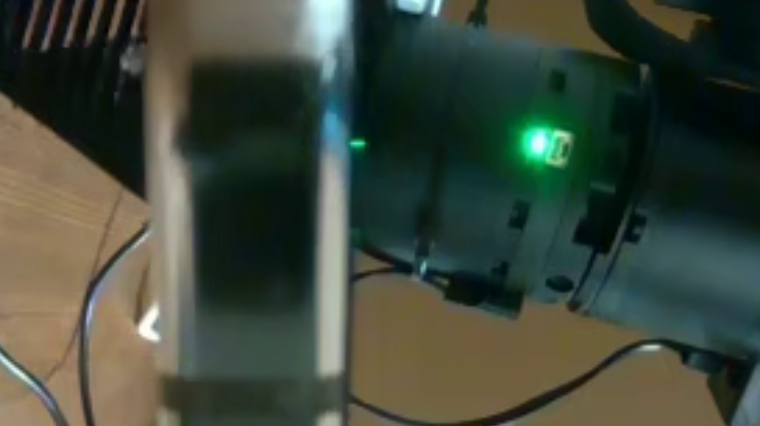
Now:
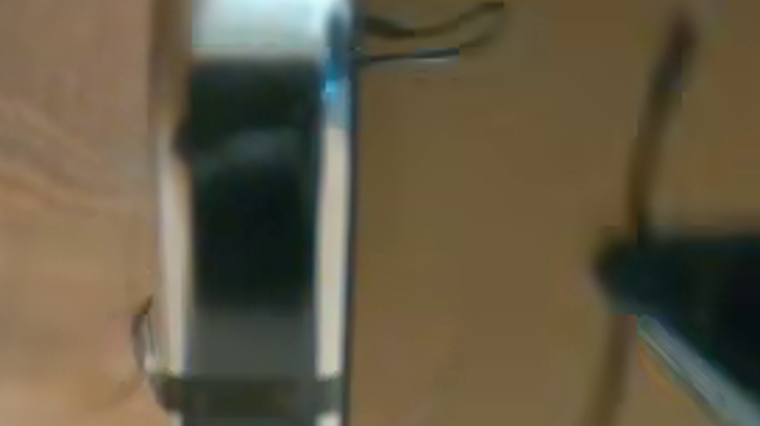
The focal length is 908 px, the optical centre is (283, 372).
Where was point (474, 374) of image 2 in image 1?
[426, 405]
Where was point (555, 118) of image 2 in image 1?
hidden
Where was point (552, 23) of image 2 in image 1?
hidden
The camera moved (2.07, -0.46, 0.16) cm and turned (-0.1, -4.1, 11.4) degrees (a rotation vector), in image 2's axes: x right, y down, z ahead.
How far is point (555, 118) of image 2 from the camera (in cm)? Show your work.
Match in image 1: hidden, so can't triangulate
Estimated depth: about 83.6 cm
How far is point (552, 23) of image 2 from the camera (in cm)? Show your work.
Match in image 1: hidden, so can't triangulate
Estimated depth: about 83.5 cm
